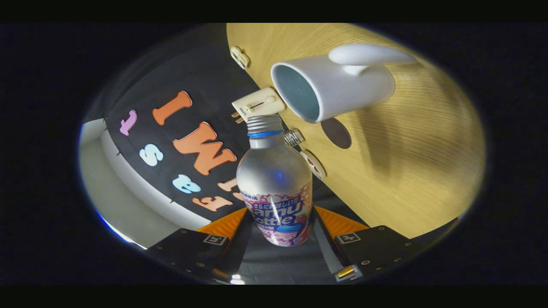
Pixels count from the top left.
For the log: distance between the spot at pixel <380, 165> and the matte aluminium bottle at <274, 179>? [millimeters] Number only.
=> 208
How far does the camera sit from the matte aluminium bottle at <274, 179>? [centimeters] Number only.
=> 9.9
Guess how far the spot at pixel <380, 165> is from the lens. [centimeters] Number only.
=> 19.8
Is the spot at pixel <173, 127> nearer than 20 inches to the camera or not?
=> No.
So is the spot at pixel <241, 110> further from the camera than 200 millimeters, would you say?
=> Yes.
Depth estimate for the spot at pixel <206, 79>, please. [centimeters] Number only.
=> 61.5
